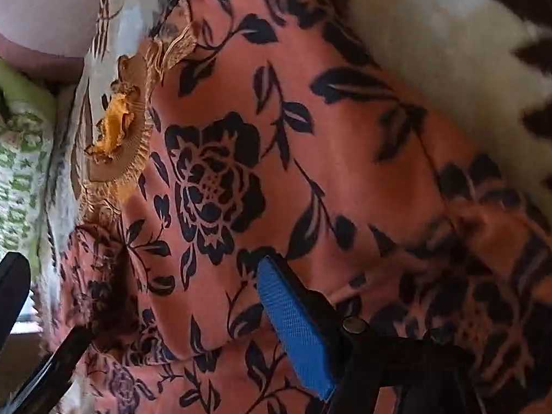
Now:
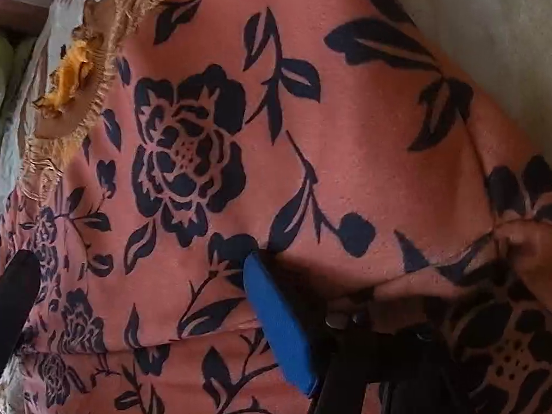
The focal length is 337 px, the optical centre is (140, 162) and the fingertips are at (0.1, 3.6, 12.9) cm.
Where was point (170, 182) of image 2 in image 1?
[200, 211]
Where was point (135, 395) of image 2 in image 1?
[196, 392]
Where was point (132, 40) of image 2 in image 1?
[159, 93]
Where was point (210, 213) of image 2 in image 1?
[235, 233]
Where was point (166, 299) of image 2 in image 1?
[214, 308]
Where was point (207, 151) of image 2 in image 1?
[230, 182]
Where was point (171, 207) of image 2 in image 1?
[203, 232]
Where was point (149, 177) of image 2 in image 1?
[186, 209]
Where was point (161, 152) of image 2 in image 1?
[191, 186]
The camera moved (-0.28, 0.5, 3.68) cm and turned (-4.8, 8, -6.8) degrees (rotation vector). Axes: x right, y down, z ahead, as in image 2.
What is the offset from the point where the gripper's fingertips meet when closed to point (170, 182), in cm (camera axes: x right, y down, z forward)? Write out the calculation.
Match in image 1: (200, 211)
Lens distortion: too large to triangulate
Depth: about 14.8 cm
Right of the camera = (x - centre x) * depth / focal length = (170 - 140) * 14.8 / 337 = 1.3 cm
Down from the camera = (y - centre y) * depth / focal length = (182 - 162) * 14.8 / 337 = 0.9 cm
From the fingertips = (right, down, depth) - fingertips = (1.3, 0.9, 14.8) - (0.1, 3.6, 12.9) = (1.2, -2.7, 1.9) cm
Would the fingertips close on that exact spot? no
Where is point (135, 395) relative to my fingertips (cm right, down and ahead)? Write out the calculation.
Match in image 1: (196, 392)
Lens distortion: too large to triangulate
Depth: about 15.7 cm
Right of the camera: about -0.3 cm
Down from the camera: about 13.2 cm
From the fingertips = (right, down, depth) - fingertips = (-0.3, 13.2, 15.7) - (0.1, 3.6, 12.9) = (-0.4, 9.6, 2.8) cm
Would the fingertips close on that exact spot? no
